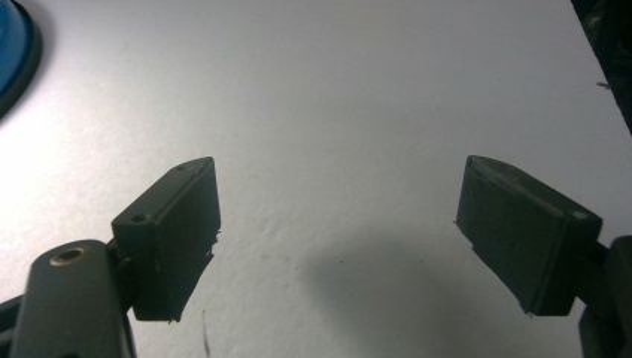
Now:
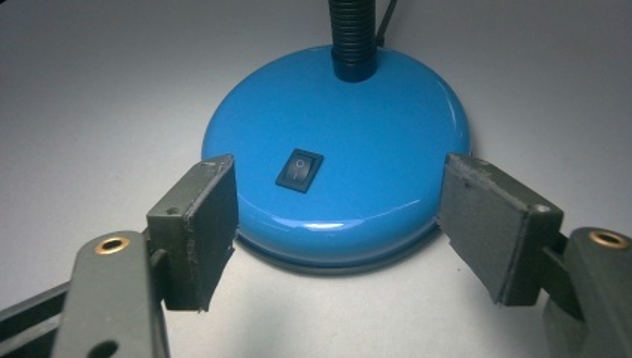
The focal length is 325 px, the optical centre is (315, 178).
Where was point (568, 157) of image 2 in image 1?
[127, 44]
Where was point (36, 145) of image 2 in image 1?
out of view
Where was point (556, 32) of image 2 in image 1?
out of view
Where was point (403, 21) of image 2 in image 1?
out of view
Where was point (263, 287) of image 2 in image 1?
out of view
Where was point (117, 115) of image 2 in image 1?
out of view
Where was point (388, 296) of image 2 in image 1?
out of view
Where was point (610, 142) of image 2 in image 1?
[166, 25]
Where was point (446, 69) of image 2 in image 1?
out of view
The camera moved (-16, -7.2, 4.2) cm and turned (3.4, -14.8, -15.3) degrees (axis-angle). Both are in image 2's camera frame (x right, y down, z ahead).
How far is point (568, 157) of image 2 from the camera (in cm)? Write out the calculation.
Same point in image 1: (127, 44)
Lens distortion: small
Corrected for the turn = (127, 44) rotated by (-3.4, 14.8, 15.3) degrees = (262, 48)
Shift in x = 262 - 568 = -306 px
Pixels from centre = 262 - 315 = -53 px
Depth = (focal length * move right - pixels from centre * move ahead) / shift = (325 * (-16) - (-53) * 4.2) / (-306) = (-5200 - (-222.6)) / (-306) = -4977.4 / (-306) = 16.3 cm
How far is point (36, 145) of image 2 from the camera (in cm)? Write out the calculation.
Same point in image 1: out of view, so can't triangulate
Depth ≈ 21.9 cm
